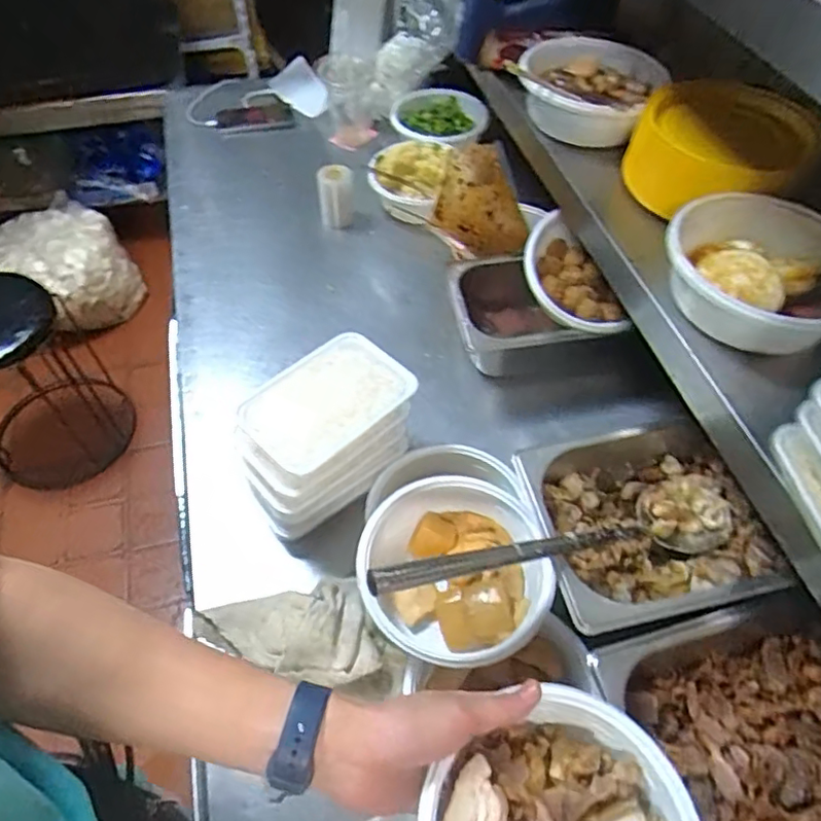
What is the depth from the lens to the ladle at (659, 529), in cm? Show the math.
Edges: (368, 570), (733, 525)
True span across the view ≈ 31.1 cm
Span in the image = √((733 - 368)² + (570 - 525)²) = 368 px
Focal length ≈ 620 px
Distance = focal length · true span / span in the image = 620 · 31.1 / 368 = 52.4 cm
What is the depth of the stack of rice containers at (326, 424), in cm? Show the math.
Edges: (249, 486), (413, 374)
True span across the view ≈ 21.6 cm
Span in the image = √((413 - 249)² + (486 - 374)²) = 199 px
Distance = focal length · true span / span in the image = 620 · 21.6 / 199 = 67.3 cm
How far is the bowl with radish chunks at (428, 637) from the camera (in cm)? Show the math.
Edges: (355, 573), (555, 573)
True span across the view ≈ 18.3 cm
Span in the image = 555 - 355 = 200 px
Distance = focal length · true span / span in the image = 620 · 18.3 / 200 = 56.7 cm
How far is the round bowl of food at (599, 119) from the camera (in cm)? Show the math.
Edges: (517, 78), (670, 78)
True span across the view ≈ 18.6 cm
Span in the image = 670 - 517 = 153 px
Distance = focal length · true span / span in the image = 620 · 18.6 / 153 = 75.4 cm
